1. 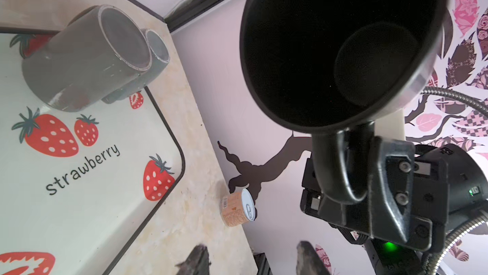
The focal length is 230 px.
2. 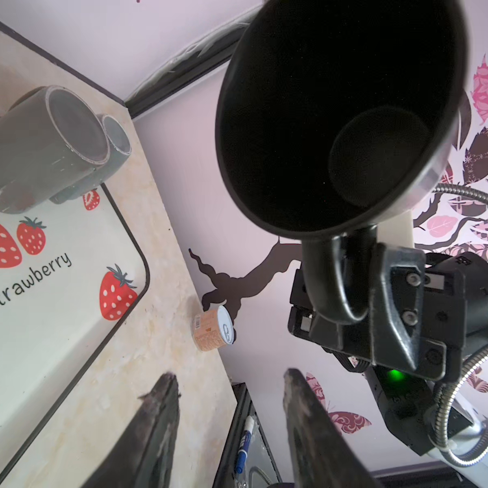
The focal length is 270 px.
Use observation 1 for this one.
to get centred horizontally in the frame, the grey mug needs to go right.
